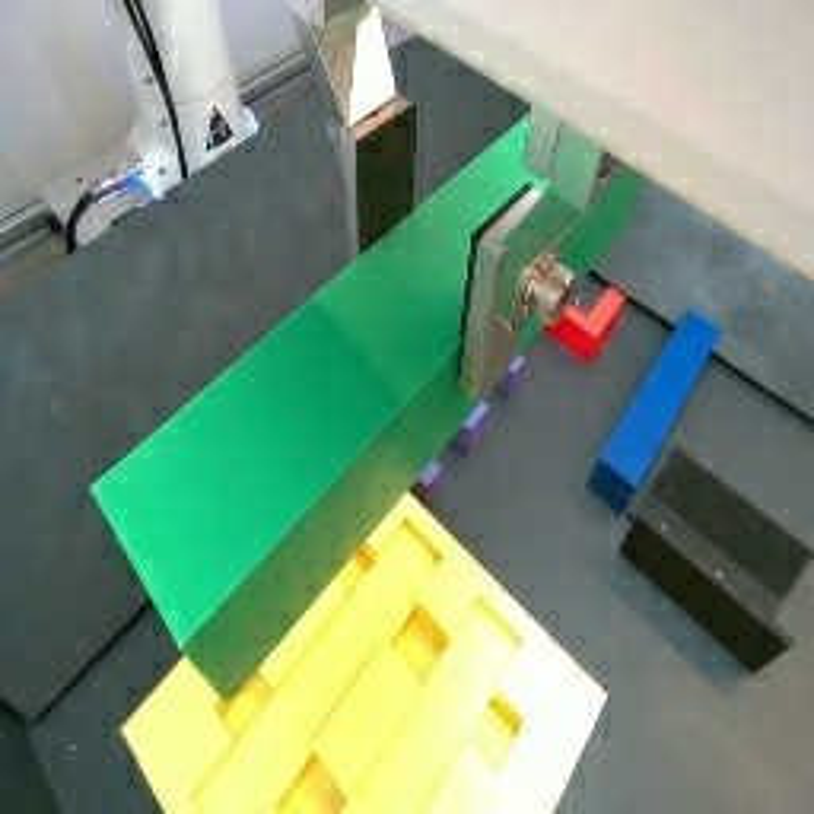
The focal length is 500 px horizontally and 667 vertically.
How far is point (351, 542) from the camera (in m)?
0.145
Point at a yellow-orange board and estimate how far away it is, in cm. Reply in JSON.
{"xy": [383, 685], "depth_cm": 33.7}
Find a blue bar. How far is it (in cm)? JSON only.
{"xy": [653, 418], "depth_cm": 46.7}
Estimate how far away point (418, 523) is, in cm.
39.6
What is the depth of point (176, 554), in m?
0.112
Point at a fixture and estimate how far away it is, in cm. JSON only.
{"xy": [717, 545], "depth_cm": 43.6}
